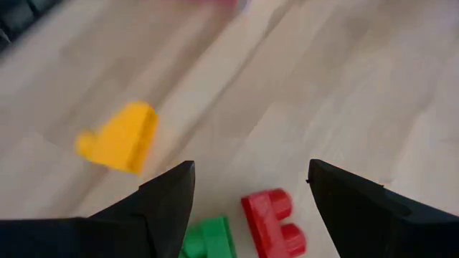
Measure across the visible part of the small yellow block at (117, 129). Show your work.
Actual size ≈ 5.6 cm
Endpoints: (105, 165), (126, 105)
Size in pixels = √((126 − 105)² + (165 − 105)²) = 64 px
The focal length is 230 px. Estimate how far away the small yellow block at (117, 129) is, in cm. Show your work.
Distance from the camera = focal length × actual size ÷ size in pixels = 230 × 5.6 ÷ 64 = 20.1 cm
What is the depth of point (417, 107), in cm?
25.9
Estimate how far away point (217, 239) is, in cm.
18.5
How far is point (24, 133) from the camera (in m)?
0.234
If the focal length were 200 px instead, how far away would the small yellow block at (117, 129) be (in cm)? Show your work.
Distance from the camera = focal length × actual size ÷ size in pixels = 200 × 5.6 ÷ 64 = 17.5 cm
